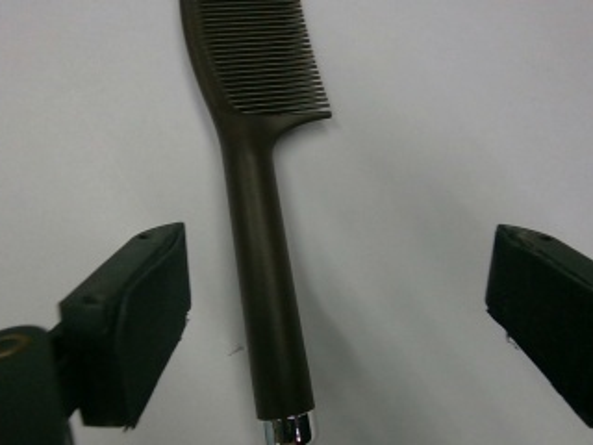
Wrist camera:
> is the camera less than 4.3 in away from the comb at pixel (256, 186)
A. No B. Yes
A
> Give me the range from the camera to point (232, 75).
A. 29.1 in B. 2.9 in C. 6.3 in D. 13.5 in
C
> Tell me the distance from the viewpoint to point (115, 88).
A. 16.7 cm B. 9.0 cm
A
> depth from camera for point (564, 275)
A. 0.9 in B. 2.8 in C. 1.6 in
B
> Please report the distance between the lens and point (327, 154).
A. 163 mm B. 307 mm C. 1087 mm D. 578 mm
A
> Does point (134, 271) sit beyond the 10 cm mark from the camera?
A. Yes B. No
B
